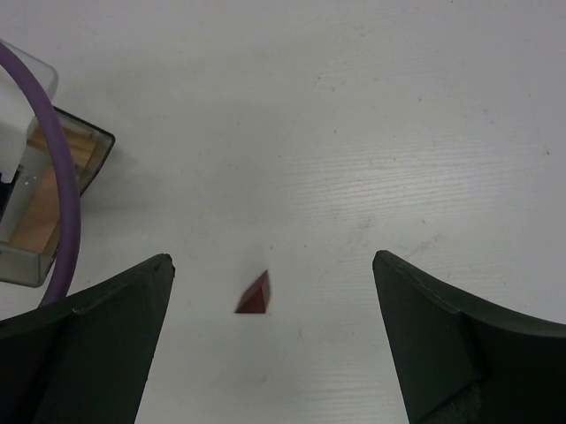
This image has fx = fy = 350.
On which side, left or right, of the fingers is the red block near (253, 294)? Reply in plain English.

For alignment with the red block near (253, 294), the direction of travel is left.

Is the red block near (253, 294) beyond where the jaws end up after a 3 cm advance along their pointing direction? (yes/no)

yes

